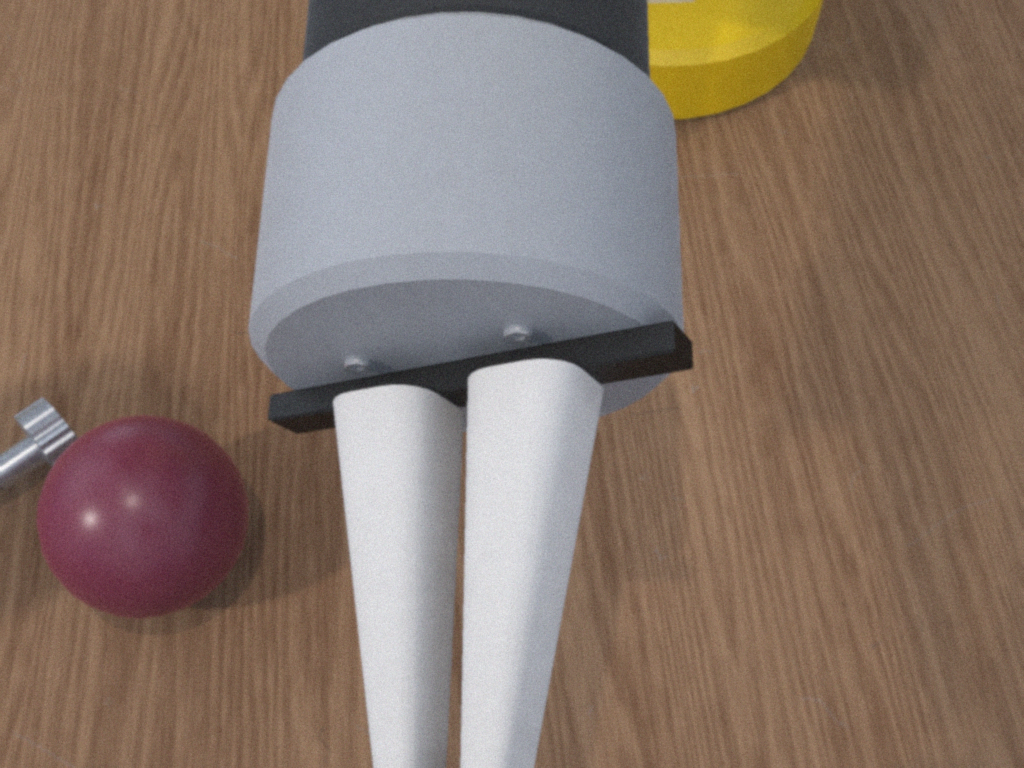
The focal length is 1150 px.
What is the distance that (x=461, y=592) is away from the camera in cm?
34.3

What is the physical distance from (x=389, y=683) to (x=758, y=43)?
0.313m

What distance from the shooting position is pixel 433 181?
7.36 inches

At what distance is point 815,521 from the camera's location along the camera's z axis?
1.174 feet

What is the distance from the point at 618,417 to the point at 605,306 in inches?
7.36

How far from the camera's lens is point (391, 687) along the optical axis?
19.5cm

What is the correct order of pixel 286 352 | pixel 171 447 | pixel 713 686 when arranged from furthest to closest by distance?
pixel 713 686
pixel 171 447
pixel 286 352

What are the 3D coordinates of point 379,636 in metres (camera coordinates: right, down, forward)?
(-0.023, 0.044, 0.198)

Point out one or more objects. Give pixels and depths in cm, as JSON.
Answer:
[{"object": "ball", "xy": [142, 516], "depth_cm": 29.6}]

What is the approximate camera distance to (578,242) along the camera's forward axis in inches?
7.41

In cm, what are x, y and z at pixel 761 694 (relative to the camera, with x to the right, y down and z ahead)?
(7.1, 8.9, 32.8)

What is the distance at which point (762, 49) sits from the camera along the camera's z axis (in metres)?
0.428

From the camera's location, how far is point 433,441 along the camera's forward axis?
0.212 m

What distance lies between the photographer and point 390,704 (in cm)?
19.4

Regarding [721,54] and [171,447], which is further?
[721,54]

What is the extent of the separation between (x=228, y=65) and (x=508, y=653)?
34.4 centimetres

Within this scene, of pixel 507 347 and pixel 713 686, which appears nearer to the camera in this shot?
pixel 507 347

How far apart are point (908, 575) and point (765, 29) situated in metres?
0.207
